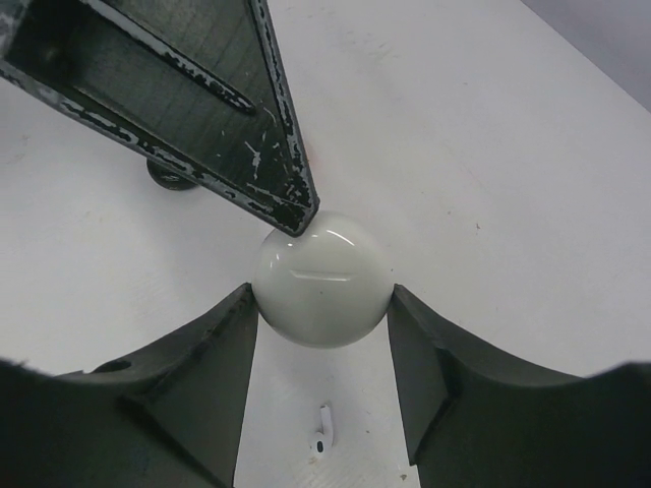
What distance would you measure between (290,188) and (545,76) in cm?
45.4

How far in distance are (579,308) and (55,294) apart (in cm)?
40.5

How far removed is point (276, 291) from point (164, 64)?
72mm

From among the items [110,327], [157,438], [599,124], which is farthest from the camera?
[599,124]

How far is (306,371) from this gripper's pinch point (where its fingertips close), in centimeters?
14.6

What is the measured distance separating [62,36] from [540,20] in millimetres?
570

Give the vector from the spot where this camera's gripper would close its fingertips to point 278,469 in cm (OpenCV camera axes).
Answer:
(-3.0, 12.3, 10.0)

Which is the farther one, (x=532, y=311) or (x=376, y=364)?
(x=532, y=311)

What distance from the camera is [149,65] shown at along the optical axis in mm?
98

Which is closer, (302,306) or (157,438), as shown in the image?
(157,438)

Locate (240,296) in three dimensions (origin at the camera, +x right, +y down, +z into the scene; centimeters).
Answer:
(-2.8, 1.6, 12.9)

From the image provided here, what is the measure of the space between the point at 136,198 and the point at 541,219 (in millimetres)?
352

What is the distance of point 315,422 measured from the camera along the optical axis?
26.4 cm

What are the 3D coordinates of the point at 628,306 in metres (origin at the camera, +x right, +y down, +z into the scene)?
(0.258, 0.051, 0.335)

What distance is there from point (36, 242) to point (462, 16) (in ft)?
1.65

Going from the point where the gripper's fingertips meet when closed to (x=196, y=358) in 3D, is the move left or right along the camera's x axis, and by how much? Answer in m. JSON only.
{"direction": "left", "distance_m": 0.025}

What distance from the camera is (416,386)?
0.336 feet

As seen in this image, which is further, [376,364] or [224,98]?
[376,364]

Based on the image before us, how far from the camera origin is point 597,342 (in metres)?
0.32

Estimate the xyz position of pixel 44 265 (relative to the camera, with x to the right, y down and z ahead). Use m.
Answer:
(-0.203, 0.014, 0.282)

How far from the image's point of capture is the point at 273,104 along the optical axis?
10.9cm

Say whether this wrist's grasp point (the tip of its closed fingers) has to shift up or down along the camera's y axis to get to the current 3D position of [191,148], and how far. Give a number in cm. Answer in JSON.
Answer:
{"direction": "up", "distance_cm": 4.4}

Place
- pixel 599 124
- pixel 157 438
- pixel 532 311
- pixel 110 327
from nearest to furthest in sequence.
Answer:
1. pixel 157 438
2. pixel 110 327
3. pixel 532 311
4. pixel 599 124

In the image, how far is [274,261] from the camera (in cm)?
13.0

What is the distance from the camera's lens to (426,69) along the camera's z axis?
1.393 feet

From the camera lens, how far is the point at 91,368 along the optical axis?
25.8 centimetres

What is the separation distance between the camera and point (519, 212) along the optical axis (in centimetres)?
36.1
